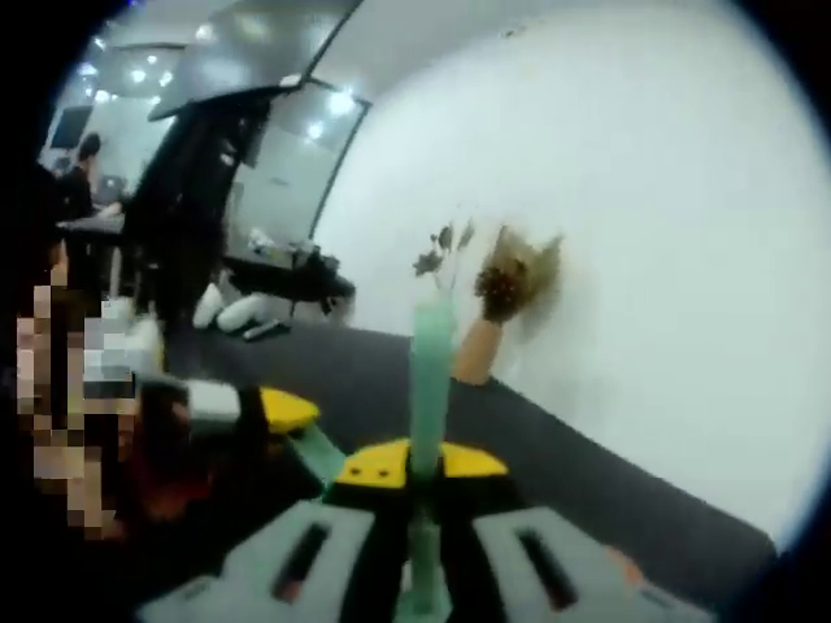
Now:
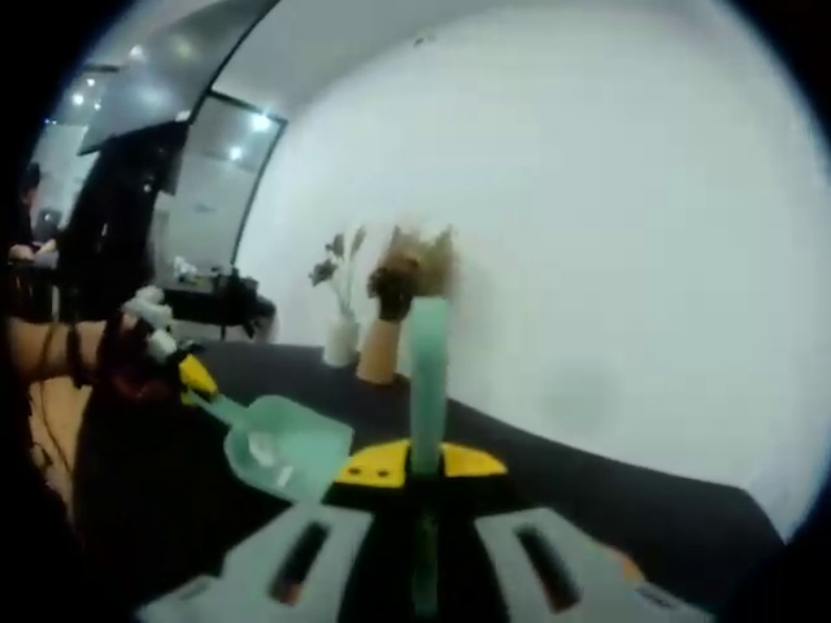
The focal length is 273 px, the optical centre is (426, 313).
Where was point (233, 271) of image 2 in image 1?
[314, 249]
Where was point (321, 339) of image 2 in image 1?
[404, 326]
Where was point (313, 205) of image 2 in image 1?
[404, 190]
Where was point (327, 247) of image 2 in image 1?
[433, 238]
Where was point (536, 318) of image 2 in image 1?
[634, 338]
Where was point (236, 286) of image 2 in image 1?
[316, 263]
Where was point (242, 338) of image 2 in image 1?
[316, 314]
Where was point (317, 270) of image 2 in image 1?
[422, 261]
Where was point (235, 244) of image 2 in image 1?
[314, 220]
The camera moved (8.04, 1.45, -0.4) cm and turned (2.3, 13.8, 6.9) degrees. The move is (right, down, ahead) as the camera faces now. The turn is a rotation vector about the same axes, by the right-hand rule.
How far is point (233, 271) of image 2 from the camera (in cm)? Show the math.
Same point in image 1: (314, 249)
Lens distortion: too large to triangulate
Estimated depth: about 101.5 cm
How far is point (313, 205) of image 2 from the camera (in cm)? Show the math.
Same point in image 1: (404, 190)
Lens distortion: too large to triangulate
Estimated depth: about 110.1 cm
